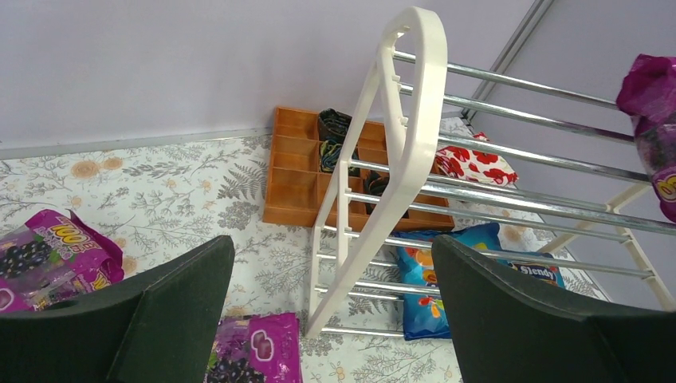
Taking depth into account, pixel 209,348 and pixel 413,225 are 528 millimetres apart.
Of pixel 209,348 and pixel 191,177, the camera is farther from pixel 191,177.
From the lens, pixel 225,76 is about 616 millimetres away.
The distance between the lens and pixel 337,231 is 388 millimetres.
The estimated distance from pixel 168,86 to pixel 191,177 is 161 millimetres.
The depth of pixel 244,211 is 599 millimetres.
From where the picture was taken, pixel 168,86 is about 589 millimetres away.
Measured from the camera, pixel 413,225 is 617 millimetres away.
